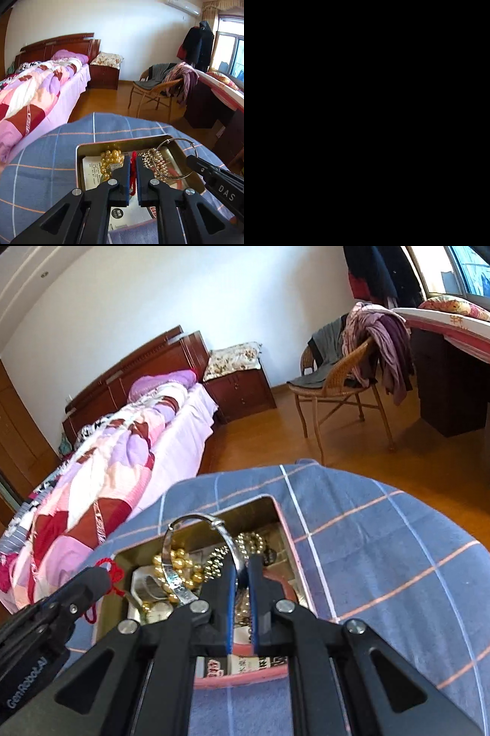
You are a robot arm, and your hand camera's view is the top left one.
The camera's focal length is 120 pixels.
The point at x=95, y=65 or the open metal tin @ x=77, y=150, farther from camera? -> point at x=95, y=65
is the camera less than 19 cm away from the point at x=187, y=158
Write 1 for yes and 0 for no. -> 1
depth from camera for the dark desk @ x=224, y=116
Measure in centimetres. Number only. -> 113.9
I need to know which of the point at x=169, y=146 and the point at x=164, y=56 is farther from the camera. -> point at x=164, y=56
